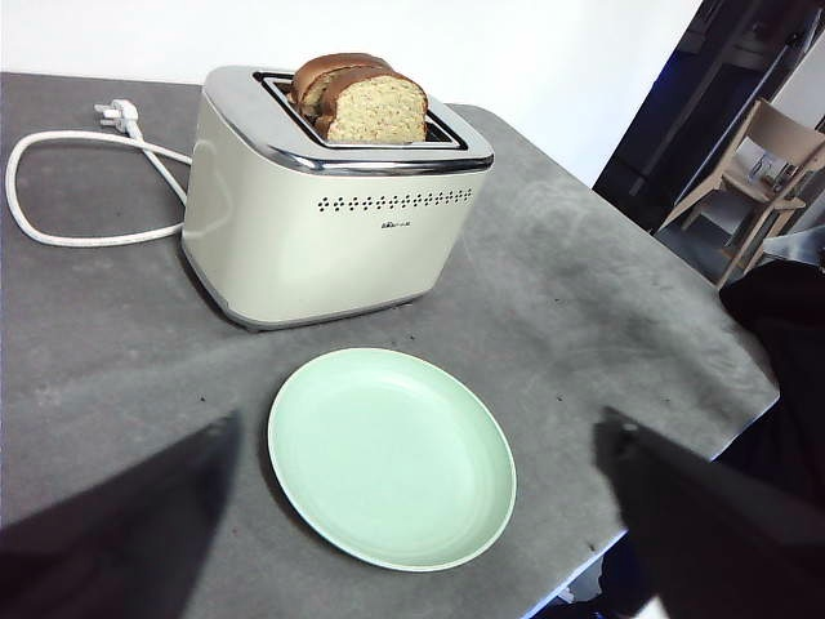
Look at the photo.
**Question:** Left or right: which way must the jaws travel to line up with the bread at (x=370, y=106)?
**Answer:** left

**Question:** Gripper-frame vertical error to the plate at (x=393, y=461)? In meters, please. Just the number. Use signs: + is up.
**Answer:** -0.204

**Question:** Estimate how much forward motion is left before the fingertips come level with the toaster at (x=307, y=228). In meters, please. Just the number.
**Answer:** 0.326

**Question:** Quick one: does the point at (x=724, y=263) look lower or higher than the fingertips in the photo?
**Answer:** higher

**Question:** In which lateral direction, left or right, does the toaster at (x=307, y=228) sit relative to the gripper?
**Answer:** left

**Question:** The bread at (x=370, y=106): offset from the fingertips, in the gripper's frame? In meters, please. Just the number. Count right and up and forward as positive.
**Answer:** (-0.041, 0.060, 0.381)

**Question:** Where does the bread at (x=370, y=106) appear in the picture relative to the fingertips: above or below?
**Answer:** above

